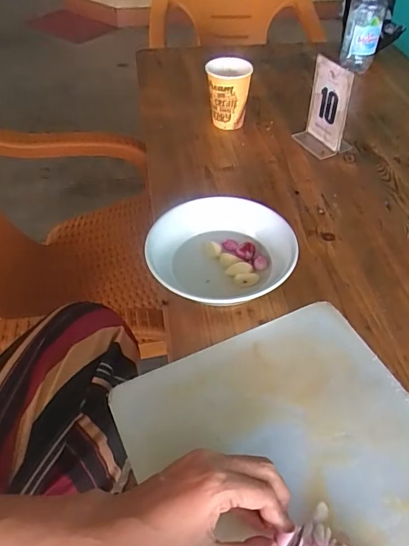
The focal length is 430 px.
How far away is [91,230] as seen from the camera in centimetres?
107.1

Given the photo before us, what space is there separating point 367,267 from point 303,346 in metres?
0.153

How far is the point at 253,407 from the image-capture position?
0.382m

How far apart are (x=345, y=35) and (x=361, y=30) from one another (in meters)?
0.028

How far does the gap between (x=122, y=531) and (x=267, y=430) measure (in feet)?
0.487

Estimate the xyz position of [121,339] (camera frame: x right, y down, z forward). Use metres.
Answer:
(-0.089, 0.072, 0.470)

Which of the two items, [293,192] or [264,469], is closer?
[264,469]

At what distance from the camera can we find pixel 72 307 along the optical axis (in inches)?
19.24

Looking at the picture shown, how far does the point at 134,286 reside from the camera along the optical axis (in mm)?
972

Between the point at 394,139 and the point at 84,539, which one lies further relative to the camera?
the point at 394,139

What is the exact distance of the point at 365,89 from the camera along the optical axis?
2.647 ft

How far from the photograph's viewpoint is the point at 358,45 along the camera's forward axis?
0.825 metres

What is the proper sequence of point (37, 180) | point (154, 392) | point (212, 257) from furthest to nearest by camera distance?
point (37, 180) → point (212, 257) → point (154, 392)

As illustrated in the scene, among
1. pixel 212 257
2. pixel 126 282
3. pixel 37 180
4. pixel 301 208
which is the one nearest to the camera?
pixel 212 257

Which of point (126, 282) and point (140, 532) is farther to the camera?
point (126, 282)

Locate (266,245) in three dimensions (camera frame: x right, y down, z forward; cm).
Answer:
(7.2, -3.2, 49.7)

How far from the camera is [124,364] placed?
461 mm

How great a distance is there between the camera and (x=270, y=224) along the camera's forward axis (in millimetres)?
495

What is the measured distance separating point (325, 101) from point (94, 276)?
0.627m

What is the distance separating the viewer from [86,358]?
437 mm

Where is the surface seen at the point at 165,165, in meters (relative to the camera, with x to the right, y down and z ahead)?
(-0.058, -0.161, 0.669)

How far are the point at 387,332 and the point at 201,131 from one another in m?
0.459

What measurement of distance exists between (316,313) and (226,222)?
0.502 feet
